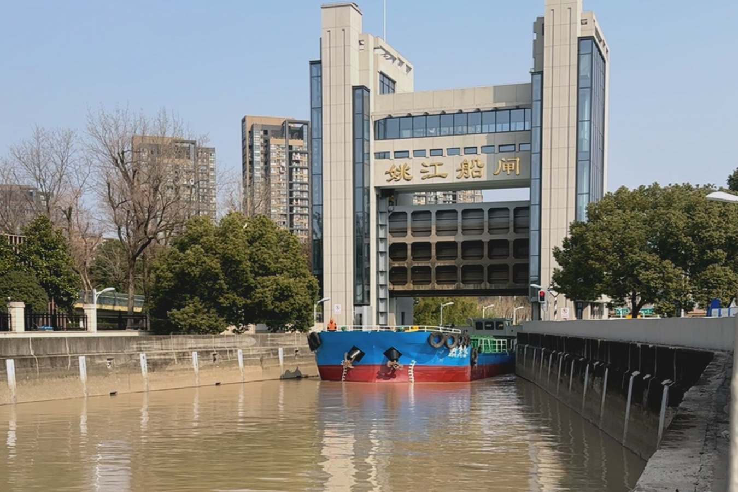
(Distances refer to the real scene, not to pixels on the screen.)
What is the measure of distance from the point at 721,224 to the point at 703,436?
121 ft

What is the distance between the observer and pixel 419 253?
2761 inches

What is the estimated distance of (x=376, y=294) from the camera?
67250 mm

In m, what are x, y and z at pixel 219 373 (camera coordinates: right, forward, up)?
(-6.36, 39.19, -5.41)

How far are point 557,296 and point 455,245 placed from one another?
1106 cm

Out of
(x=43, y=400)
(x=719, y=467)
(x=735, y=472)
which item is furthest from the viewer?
(x=43, y=400)

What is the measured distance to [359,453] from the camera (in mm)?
19625

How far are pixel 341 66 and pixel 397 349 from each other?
32.0m

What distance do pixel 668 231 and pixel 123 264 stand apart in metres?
46.2

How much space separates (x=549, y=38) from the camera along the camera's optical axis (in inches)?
2424

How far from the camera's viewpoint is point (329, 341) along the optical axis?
4069 centimetres

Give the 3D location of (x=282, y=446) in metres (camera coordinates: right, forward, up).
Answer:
(-1.91, 20.45, -4.46)

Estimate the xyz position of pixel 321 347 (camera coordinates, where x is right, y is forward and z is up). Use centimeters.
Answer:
(-211, 4106, -452)

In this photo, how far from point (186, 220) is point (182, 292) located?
9.13 meters

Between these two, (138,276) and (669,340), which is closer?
(669,340)

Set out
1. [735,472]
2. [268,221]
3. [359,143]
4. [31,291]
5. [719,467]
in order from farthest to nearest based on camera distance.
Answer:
[359,143], [268,221], [31,291], [719,467], [735,472]

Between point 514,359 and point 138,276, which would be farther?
point 138,276

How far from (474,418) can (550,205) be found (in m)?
36.2

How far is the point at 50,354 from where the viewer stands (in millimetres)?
29875

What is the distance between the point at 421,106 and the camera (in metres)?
66.3

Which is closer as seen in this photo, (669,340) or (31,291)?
(669,340)

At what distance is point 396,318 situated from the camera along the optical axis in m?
73.8

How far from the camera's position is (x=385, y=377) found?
3947cm
